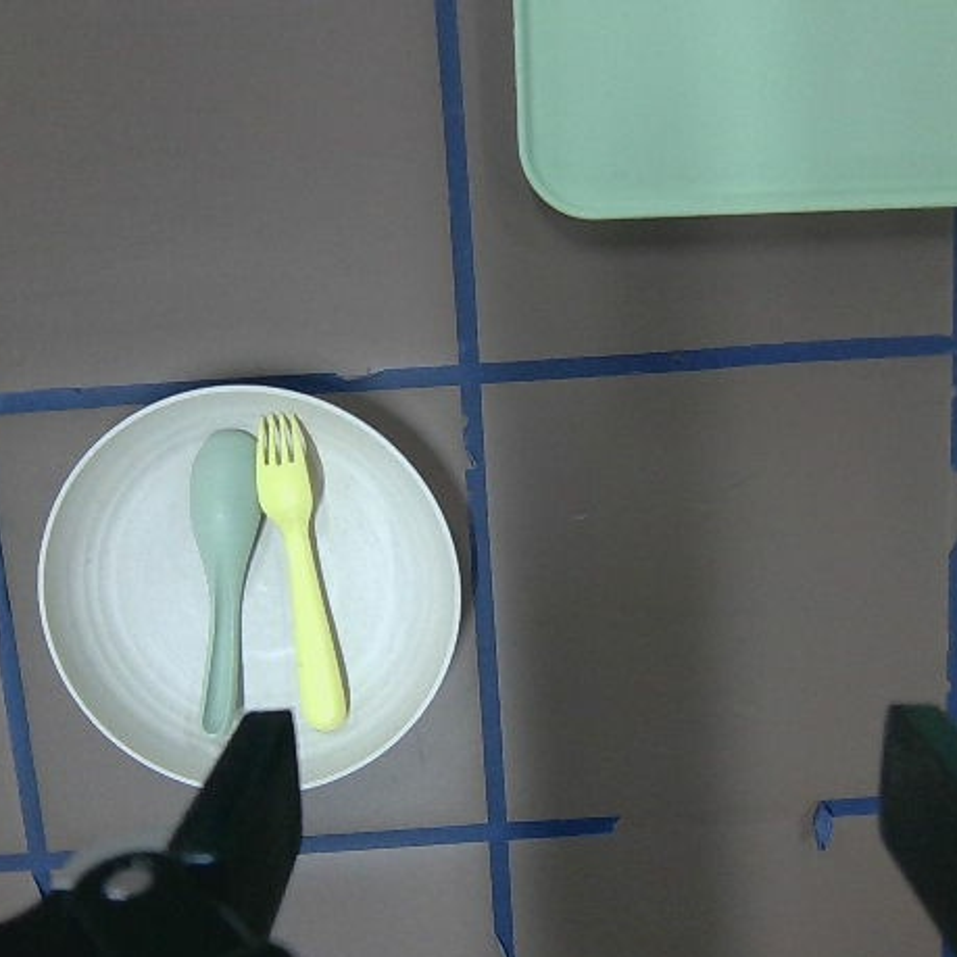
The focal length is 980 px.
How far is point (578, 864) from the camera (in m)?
0.51
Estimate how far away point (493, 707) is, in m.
0.49
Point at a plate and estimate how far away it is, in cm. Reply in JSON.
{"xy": [121, 593], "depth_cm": 47.7}
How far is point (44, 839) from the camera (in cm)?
50.1
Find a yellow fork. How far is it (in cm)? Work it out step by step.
Position in the image: (284, 491)
Opposite edges: (272, 415), (324, 729)
Size in pixels = sqrt((324 - 272)**2 + (729 - 415)**2) = 318 px
Physical size ~ 15.4 cm
Depth = focal length * physical size / size in pixels = 980 * 15.4 / 318 = 47.5 cm
